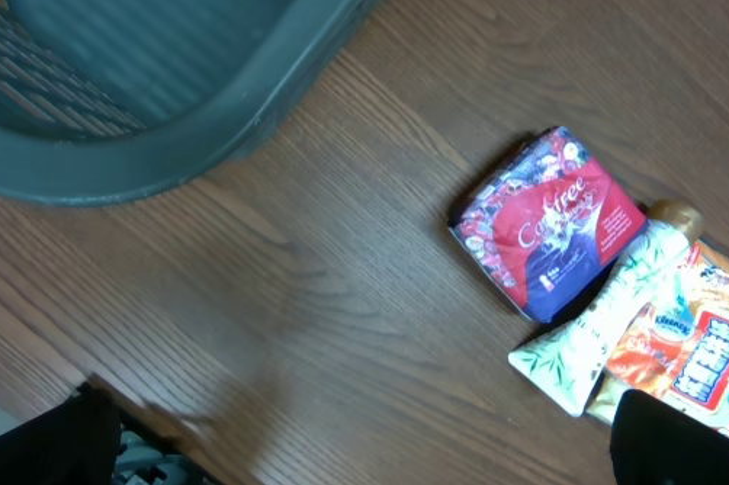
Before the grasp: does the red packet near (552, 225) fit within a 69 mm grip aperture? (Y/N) N
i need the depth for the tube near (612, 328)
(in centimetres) Depth: 40.6 cm.
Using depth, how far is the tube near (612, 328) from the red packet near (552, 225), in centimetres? About 11.0 cm.
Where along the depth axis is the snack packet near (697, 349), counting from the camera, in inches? Roughly 16.8 in.
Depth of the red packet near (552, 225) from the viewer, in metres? The depth is 0.383 m.
